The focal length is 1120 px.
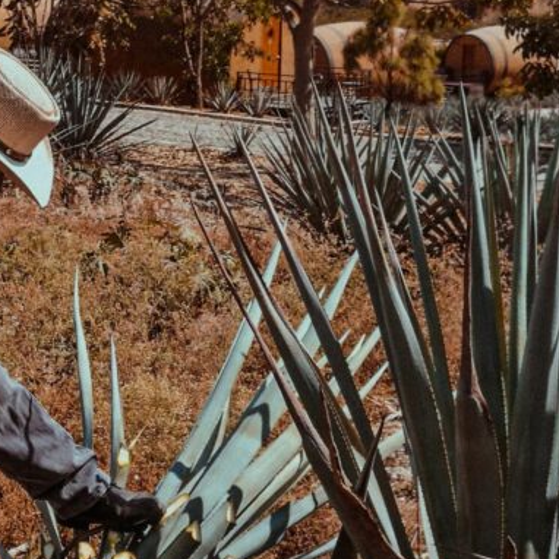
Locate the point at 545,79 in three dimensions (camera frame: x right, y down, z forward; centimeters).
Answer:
(412, -311, 1760)

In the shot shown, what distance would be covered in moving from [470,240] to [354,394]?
1.11 ft

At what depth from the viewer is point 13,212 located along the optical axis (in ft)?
25.7

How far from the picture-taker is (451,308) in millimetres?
5960

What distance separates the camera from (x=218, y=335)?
545 centimetres

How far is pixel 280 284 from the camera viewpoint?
6.40 metres

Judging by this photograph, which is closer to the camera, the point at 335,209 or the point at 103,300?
the point at 103,300

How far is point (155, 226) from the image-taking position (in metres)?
7.47

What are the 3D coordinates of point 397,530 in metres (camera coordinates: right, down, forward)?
(0.21, 0.44, 2.00)

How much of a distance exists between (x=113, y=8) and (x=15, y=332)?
13.0 meters

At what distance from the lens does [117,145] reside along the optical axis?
11914 millimetres

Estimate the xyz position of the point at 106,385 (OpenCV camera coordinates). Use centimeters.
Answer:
(-72, 44, 462)

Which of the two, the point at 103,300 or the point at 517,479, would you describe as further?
the point at 103,300

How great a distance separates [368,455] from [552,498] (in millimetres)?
367

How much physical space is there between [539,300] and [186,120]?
51.4 ft

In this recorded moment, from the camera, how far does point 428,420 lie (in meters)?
1.90

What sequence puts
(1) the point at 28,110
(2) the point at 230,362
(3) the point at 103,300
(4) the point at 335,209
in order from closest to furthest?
1. (1) the point at 28,110
2. (2) the point at 230,362
3. (3) the point at 103,300
4. (4) the point at 335,209

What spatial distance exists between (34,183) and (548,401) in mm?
1039

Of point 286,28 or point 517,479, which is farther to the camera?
point 286,28

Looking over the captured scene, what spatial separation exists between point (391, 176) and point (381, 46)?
15.6 metres

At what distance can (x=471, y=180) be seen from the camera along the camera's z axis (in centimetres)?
210

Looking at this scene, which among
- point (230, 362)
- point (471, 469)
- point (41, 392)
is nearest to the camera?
point (471, 469)

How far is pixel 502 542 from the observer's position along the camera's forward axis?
1.86m
